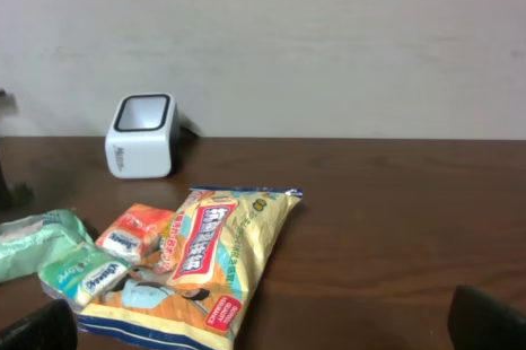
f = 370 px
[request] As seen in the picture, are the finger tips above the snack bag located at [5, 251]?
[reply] no
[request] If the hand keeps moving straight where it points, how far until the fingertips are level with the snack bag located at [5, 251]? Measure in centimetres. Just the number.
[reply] 20.9
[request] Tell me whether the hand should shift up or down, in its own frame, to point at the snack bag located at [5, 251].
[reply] down
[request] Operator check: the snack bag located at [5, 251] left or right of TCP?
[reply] left
